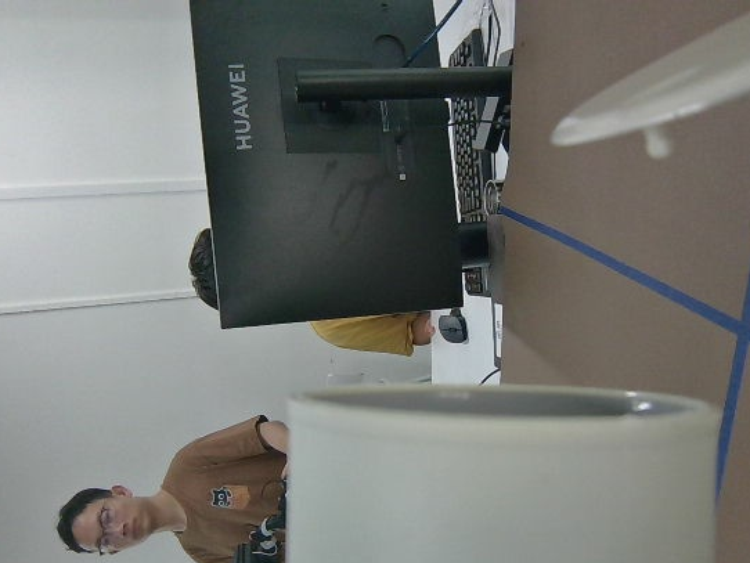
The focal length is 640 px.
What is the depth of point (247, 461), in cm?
211.5
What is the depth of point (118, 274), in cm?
248.6
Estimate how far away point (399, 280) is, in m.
0.84
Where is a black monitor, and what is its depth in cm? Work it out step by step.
Pixel: (332, 181)
Edge pixels: (205, 165), (449, 143)
Apparent size = sqrt((449 - 205)^2 + (165 - 143)^2) = 245 px
Actual size: about 31.5 cm
Depth = focal length * actual size / apparent size = 640 * 31.5 / 245 = 82.3 cm
